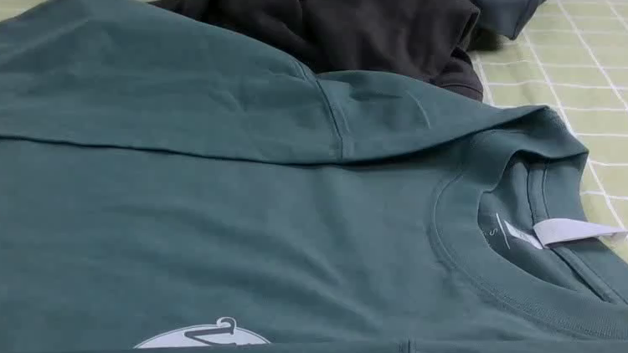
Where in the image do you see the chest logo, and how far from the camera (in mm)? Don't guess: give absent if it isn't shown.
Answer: (203, 336), 334 mm
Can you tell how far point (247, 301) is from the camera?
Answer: 354 mm
